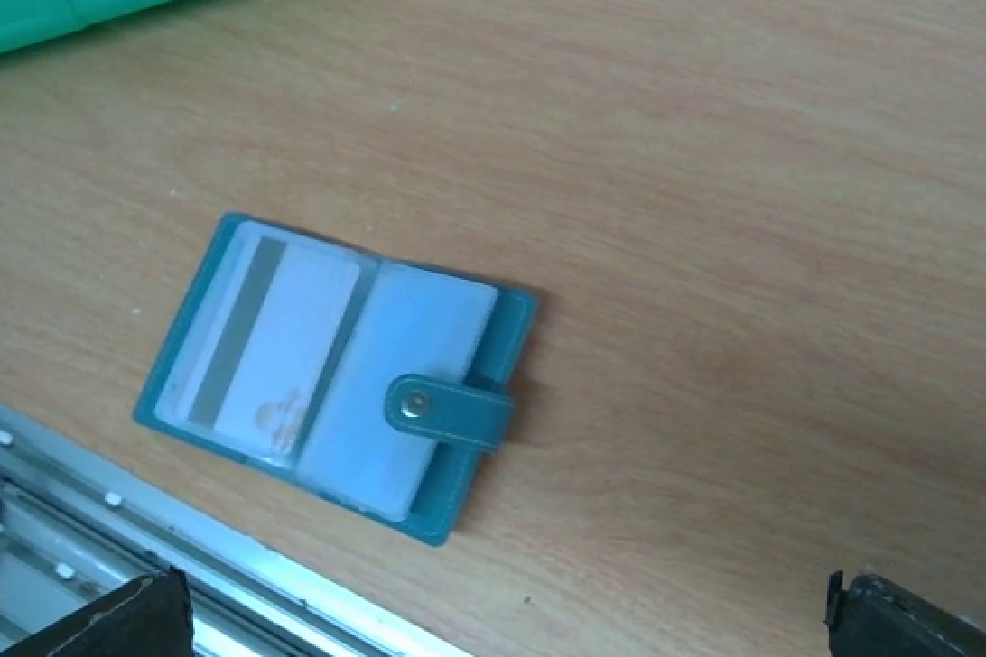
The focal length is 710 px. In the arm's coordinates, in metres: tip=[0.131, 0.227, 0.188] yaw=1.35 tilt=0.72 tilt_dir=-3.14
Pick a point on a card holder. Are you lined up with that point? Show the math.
Card holder: at (331, 367)
Going straight down, the gripper lands at: (600, 570)
Error right in the image ~ -0.107 m
Error up in the image ~ 0.079 m
Image right, in the arm's axes = (cos(yaw), sin(yaw)) = (cos(1.35), sin(1.35)) = (0.219, 0.976)
Image up, in the arm's axes = (-sin(yaw), cos(yaw)) = (-0.976, 0.219)
Move = error right * image right + error up * image up = -0.107 * (0.219, 0.976) + 0.079 * (-0.976, 0.219) = (-0.101, -0.087) m
Goal = tip + move = (0.131, 0.227) + (-0.101, -0.087) = (0.030, 0.140) m
Distance to move = sqrt((-0.101)**2 + (-0.087)**2) = 0.133 m
Lined up (within 0.02 m)? 0.133 >= 0.02, so no
